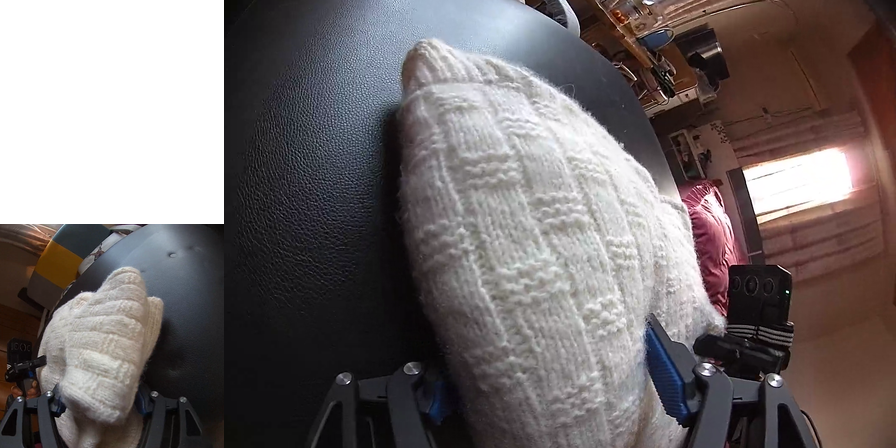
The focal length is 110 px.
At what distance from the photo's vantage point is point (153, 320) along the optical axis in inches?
3.93

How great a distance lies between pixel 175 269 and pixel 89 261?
0.742 m

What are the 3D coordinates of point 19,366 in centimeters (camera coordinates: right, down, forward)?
(-19.2, 6.0, 15.0)

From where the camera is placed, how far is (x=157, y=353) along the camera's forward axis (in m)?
0.133

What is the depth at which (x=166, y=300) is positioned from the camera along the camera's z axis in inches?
5.67

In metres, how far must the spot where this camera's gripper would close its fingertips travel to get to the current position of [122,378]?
0.066

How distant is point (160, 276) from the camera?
0.161 metres

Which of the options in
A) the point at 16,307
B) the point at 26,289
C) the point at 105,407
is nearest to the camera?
the point at 105,407

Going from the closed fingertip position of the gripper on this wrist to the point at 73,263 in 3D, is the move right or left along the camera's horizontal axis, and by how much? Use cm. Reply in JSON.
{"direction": "left", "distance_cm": 32.2}

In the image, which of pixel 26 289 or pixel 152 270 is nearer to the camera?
pixel 152 270

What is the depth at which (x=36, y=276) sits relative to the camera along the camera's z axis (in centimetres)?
78.5

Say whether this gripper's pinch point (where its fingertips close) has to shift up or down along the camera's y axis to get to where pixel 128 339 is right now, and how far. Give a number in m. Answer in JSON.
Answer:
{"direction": "up", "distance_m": 0.044}

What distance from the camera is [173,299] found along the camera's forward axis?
5.37 inches

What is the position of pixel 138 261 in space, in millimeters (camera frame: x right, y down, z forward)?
(71, -190, 213)

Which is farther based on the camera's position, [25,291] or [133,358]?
[25,291]

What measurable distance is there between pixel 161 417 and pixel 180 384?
0.074 m

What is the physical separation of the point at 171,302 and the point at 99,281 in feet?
0.779

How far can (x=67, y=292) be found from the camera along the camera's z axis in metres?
0.508

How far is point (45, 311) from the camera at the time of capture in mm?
1074

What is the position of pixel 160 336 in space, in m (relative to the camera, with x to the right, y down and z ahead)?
(0.068, -0.001, 0.138)

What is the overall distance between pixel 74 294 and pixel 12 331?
134.0cm

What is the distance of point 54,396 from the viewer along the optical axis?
7.1 cm

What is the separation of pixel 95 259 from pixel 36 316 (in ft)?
4.577

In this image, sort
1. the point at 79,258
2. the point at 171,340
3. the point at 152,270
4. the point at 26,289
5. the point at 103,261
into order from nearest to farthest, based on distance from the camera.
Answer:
the point at 171,340, the point at 152,270, the point at 103,261, the point at 79,258, the point at 26,289

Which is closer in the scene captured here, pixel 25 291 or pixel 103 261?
pixel 103 261

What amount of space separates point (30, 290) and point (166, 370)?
1441mm

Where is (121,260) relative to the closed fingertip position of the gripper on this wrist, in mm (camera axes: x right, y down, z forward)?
(47, -273, 135)
